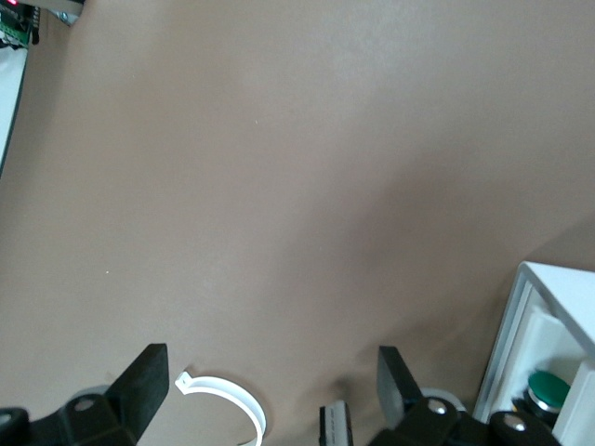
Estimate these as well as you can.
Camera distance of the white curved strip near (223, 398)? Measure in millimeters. 573 mm
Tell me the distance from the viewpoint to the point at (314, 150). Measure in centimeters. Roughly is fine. 40 cm
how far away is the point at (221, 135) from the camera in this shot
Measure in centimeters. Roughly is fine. 42 cm
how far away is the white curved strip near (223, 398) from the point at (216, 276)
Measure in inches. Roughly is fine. 9 in
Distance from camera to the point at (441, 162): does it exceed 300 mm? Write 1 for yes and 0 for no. 1
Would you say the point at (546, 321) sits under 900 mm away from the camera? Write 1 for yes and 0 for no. 1
